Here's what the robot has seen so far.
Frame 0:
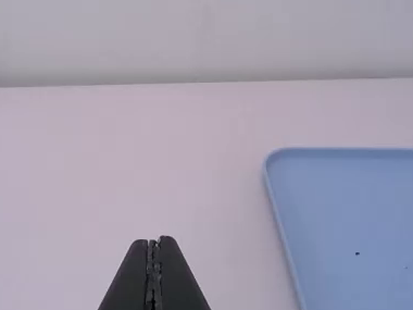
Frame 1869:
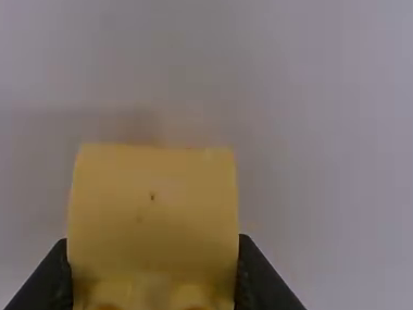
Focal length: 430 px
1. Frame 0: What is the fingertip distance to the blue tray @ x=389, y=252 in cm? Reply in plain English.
30.3 centimetres in a straight line.
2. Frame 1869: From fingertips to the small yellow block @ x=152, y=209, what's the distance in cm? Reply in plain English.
I'd put it at 2.2 centimetres.
